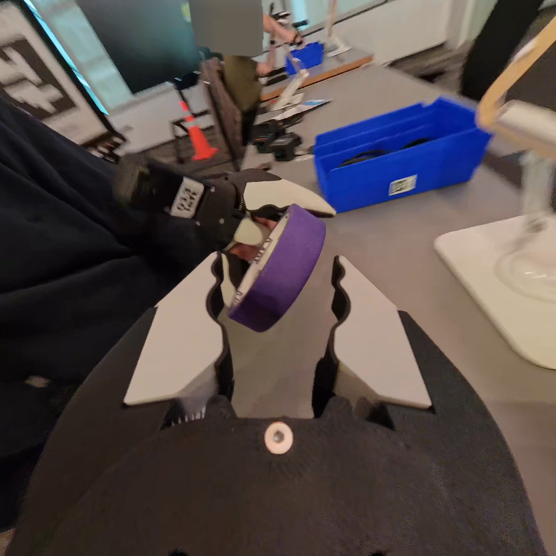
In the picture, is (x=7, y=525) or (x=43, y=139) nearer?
(x=7, y=525)

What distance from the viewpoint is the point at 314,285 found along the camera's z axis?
38.9 cm

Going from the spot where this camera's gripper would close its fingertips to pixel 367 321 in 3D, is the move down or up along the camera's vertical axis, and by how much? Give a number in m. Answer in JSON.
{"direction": "down", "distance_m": 0.031}

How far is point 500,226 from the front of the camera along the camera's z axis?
361 mm

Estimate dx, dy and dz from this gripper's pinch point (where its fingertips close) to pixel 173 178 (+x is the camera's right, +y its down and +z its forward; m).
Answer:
(-0.094, -0.073, 0.055)

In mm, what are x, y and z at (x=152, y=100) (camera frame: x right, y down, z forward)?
(-2089, -2962, 3883)

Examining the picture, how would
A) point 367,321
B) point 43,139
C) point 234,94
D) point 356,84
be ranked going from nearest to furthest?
point 367,321 < point 43,139 < point 356,84 < point 234,94

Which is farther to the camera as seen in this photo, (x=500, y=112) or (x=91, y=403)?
(x=500, y=112)

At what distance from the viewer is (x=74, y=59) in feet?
12.19

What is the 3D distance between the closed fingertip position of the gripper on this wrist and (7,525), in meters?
0.36

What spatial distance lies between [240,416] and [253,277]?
201mm

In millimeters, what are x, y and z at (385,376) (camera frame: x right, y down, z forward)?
(31, 28, 66)

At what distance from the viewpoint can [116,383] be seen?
64 millimetres

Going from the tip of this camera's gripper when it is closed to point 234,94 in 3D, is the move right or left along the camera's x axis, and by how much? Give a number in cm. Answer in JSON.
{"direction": "left", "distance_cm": 35.1}

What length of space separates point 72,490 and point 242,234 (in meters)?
0.21

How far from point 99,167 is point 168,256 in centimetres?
17.4

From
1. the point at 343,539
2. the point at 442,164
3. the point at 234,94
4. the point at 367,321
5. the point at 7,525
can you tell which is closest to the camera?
the point at 343,539

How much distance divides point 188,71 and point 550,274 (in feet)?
13.26

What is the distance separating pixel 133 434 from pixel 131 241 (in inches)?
16.74

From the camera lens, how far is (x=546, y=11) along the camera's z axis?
3.36 meters

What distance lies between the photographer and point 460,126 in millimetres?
471

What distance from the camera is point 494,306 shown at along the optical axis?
0.28 metres

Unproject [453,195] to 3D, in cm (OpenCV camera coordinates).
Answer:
(33.2, -15.5, 44.0)

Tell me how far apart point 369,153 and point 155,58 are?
147.63 inches

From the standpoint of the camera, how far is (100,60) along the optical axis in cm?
372.6

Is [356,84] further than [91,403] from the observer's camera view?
Yes

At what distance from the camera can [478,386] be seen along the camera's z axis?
24.1 cm
